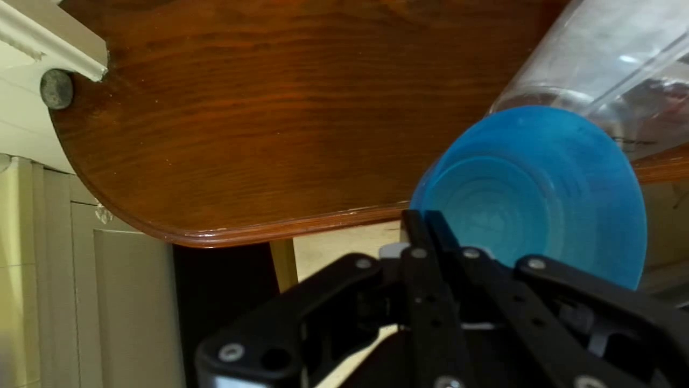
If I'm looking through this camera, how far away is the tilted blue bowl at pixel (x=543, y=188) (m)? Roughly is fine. 0.21 m
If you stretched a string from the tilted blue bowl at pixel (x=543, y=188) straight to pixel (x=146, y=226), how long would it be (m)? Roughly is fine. 0.32 m
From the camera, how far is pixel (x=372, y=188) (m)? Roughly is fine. 0.33 m
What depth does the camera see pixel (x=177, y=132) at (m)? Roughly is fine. 0.35 m
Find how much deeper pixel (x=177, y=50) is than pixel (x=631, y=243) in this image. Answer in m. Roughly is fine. 0.18 m
